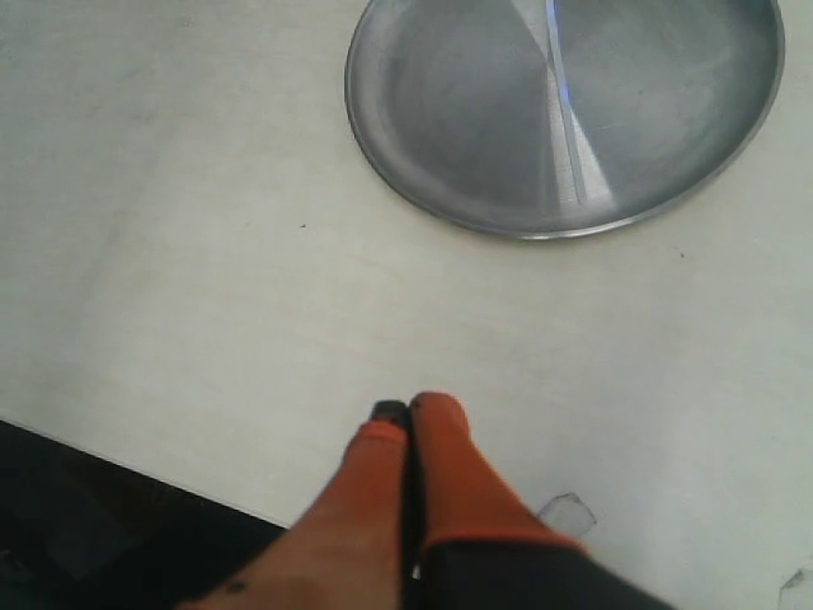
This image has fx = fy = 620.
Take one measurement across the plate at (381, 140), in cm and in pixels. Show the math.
Physical span ≈ 24.6 cm
Edges: (349, 120), (764, 120)
Apparent span = 764 − 349 = 415 px
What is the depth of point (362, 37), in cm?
43.9
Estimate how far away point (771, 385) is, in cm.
31.0
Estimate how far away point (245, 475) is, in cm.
35.5
